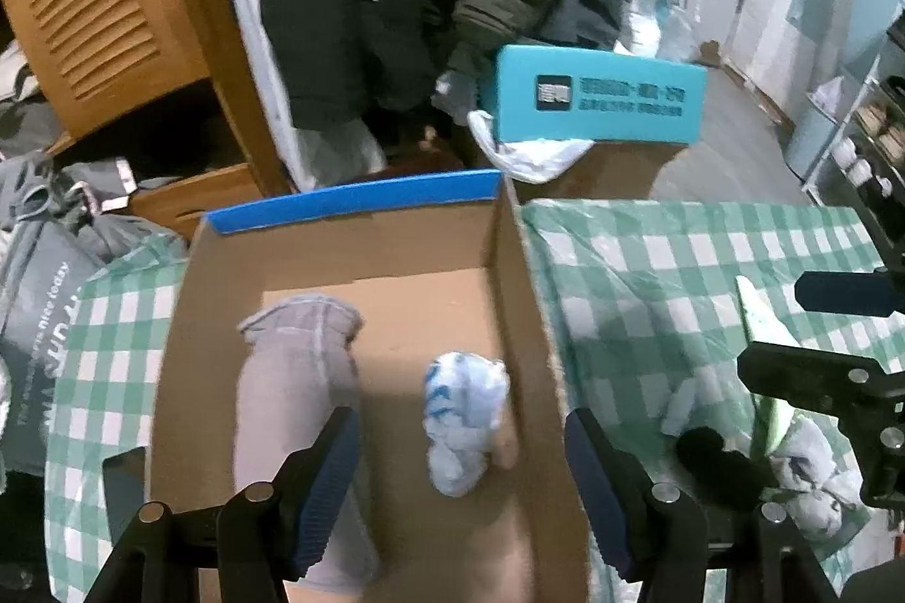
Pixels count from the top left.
Q: Which would a vertical shutter slit moving right-to-left across the frame expose first, the black sock located at (715,463) or the white-and-blue rolled sock located at (463,418)?
A: The black sock
Q: If the white-and-blue rolled sock located at (463,418) is dragged toward the black sock located at (715,463), which side of the white-and-blue rolled sock located at (463,418) leads, right or left?
A: Right
